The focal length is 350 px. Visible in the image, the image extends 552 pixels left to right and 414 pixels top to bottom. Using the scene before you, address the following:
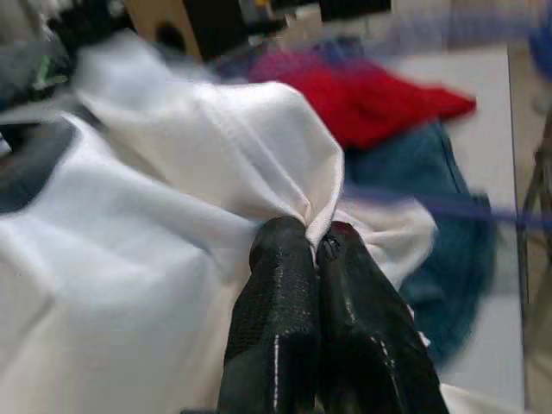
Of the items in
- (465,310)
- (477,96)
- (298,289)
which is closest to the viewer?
(298,289)

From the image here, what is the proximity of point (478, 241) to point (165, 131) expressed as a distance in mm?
229

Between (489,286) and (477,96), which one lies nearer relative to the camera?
(489,286)

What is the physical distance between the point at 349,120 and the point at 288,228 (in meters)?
0.289

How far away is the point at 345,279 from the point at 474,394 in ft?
0.510

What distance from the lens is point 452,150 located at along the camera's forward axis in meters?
0.326

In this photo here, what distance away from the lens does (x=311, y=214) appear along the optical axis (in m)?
0.094

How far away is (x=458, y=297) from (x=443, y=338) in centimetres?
3.0

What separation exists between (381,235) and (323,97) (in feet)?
0.846

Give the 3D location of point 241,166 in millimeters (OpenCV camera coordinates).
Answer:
(-10, -11, 93)

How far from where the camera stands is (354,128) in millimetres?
352

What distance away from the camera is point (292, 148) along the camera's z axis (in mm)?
102

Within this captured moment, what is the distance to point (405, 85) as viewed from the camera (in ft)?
1.252

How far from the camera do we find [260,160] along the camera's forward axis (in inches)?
3.74

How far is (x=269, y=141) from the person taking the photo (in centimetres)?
9.9

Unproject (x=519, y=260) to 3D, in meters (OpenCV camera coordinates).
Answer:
(0.160, 0.036, 0.229)

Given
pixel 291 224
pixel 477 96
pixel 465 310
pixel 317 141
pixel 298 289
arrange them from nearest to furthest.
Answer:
pixel 298 289 → pixel 291 224 → pixel 317 141 → pixel 465 310 → pixel 477 96

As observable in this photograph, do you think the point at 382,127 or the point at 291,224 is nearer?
the point at 291,224

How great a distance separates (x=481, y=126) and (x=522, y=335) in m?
0.271

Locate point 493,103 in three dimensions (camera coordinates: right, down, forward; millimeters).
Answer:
(265, -127, 426)

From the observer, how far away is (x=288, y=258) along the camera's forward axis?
0.069m

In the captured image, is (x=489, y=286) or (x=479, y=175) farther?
(x=479, y=175)

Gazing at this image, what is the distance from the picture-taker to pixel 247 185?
3.68 inches
